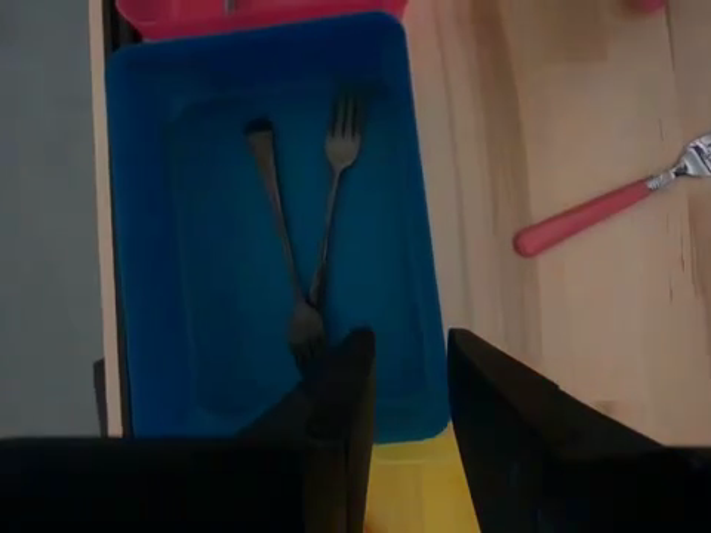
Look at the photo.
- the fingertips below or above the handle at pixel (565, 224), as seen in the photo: below
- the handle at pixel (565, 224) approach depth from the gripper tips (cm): 22.6
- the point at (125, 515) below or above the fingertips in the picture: below
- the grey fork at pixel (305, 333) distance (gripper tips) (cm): 23.3
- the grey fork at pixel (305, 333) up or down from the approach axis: down
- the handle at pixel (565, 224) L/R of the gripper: right
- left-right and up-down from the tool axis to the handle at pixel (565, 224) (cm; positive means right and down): (11.7, 2.7)
